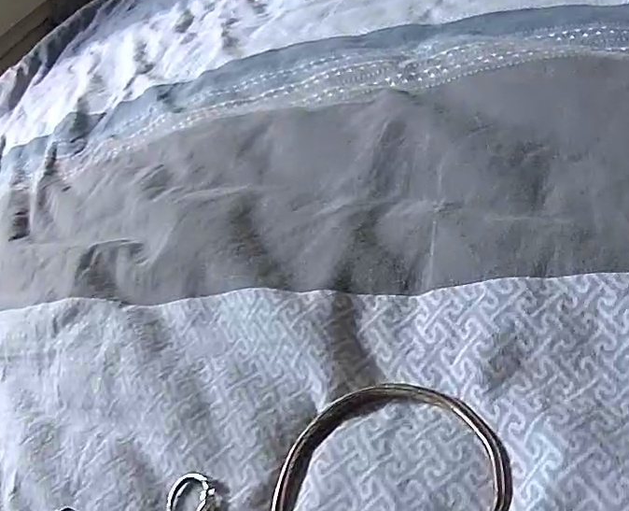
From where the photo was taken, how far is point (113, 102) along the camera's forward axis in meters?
0.527

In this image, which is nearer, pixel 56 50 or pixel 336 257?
pixel 336 257

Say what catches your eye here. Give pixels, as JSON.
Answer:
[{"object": "small silver ring", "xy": [189, 501]}, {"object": "thin silver bangle", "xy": [384, 392]}]

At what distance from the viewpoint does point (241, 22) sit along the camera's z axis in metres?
0.547

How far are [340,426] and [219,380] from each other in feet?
0.173

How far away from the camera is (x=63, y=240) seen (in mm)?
338

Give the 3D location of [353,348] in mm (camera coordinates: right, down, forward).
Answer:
(12, 30, 181)

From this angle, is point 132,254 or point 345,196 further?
point 132,254

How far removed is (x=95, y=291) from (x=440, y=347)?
0.591 ft

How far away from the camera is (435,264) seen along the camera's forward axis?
0.625ft

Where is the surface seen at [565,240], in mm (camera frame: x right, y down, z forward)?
(80, -7, 174)

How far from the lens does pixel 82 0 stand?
1.603 metres

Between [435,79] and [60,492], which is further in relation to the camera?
[435,79]

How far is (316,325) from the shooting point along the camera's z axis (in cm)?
19.4

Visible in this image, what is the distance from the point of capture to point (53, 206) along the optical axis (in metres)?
0.394

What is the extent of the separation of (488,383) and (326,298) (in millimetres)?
70

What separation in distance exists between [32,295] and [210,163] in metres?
0.125

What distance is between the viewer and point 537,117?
233 mm
